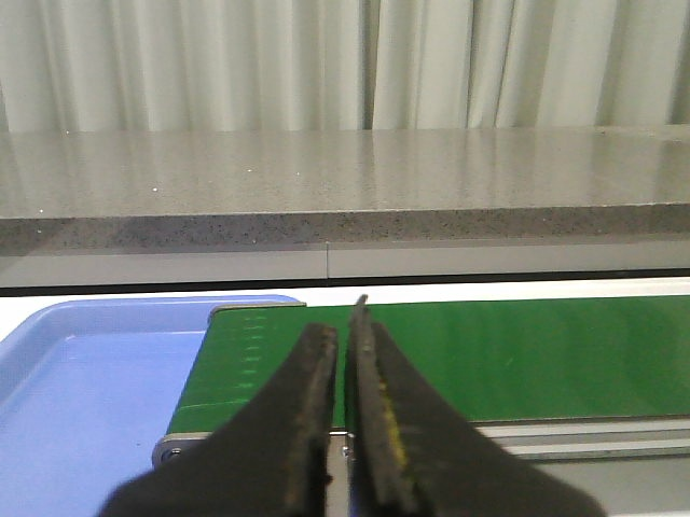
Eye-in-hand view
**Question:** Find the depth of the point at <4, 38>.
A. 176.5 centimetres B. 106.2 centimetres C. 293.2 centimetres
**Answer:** B

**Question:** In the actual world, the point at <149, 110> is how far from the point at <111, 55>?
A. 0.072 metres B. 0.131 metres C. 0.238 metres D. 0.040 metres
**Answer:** B

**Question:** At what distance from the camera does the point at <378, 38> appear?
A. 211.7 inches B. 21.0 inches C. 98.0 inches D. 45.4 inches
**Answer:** D

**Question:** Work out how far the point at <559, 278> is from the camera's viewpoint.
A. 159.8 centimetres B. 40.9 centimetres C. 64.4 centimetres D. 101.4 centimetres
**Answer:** C

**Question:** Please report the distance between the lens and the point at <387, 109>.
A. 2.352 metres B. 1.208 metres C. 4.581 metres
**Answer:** B

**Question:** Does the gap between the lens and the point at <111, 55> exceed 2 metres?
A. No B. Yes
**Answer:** A

